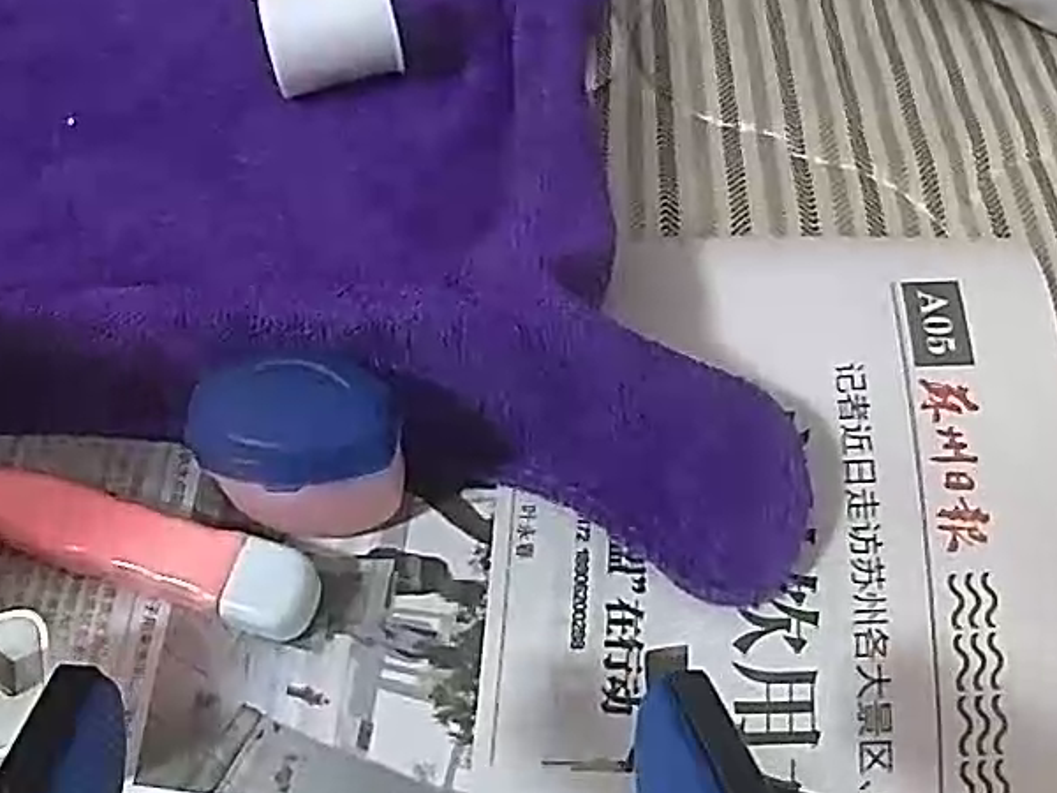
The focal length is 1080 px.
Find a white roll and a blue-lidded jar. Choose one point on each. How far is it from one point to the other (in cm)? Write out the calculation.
White roll: at (333, 29), depth ≈ 24.8 cm
Blue-lidded jar: at (295, 439), depth ≈ 17.9 cm
Difference in the image plane ≈ 9.6 cm
Depth difference = 24.8 - 17.9 = 6.9 cm
Total distance = √(difference in the image plane² + depth difference²) = √(9.6² + 6.9²) = 11.8 cm
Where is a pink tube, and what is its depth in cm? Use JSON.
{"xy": [129, 545], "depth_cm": 19.9}
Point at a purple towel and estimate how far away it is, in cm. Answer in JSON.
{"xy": [96, 168], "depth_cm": 26.8}
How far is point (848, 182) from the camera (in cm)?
23.2
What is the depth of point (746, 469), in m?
0.173
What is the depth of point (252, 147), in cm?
26.2
